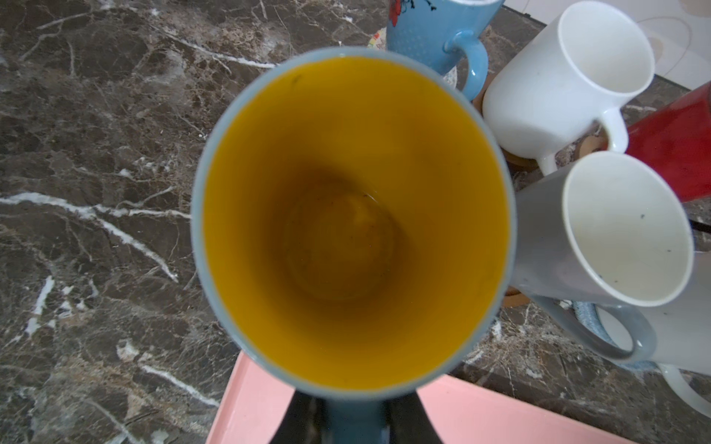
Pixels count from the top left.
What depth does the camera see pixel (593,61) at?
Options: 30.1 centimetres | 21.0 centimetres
21.0 centimetres

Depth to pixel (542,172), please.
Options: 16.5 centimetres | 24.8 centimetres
24.8 centimetres

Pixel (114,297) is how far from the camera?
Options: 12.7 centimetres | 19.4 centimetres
19.4 centimetres

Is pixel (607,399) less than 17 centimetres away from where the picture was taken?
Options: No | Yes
No

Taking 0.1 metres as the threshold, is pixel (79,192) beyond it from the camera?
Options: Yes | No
Yes

